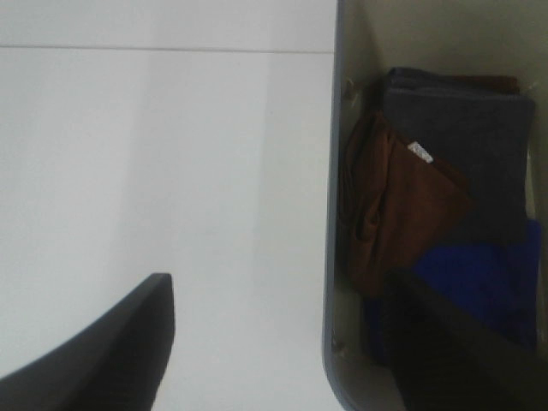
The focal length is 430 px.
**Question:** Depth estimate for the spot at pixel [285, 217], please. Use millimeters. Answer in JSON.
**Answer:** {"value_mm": 504}

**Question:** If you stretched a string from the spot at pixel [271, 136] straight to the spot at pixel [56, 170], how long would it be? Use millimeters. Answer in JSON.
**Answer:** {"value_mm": 273}

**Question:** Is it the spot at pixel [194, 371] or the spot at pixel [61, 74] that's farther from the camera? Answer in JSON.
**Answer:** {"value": "spot at pixel [61, 74]"}

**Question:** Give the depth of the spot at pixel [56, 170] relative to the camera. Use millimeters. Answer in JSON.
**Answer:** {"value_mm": 542}

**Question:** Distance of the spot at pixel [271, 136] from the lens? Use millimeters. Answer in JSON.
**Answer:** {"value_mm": 535}

